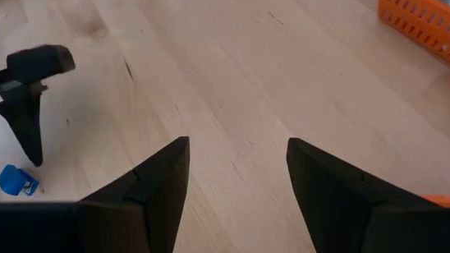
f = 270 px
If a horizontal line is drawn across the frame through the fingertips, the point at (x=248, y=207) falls below it.
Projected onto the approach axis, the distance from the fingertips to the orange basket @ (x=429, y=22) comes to 13 cm.
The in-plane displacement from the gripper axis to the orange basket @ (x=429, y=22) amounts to 16 cm to the right and 4 cm up.
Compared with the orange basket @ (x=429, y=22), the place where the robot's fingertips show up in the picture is lower.
